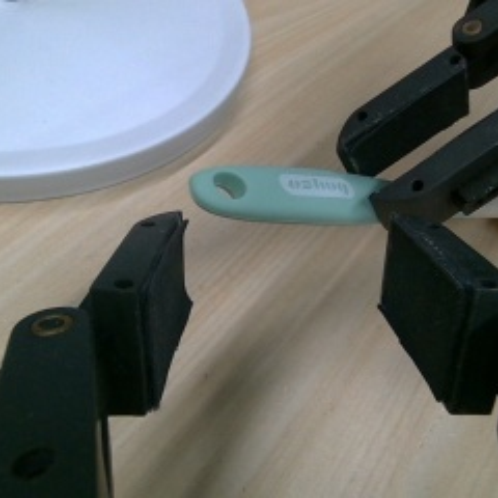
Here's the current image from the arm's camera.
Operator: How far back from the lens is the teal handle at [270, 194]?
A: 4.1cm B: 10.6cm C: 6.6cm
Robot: B: 10.6cm
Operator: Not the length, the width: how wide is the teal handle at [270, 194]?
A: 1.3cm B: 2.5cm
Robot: A: 1.3cm
